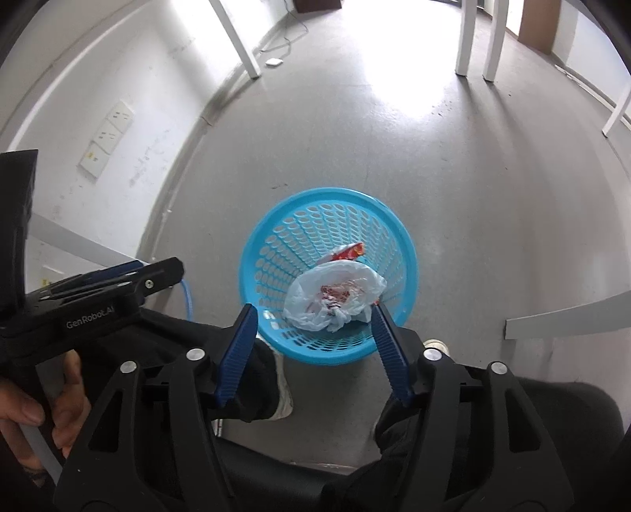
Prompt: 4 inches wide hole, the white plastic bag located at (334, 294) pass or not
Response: nope

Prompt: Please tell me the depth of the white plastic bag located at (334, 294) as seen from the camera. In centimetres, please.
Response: 45.5 centimetres

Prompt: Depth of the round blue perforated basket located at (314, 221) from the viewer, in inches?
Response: 17.8 inches

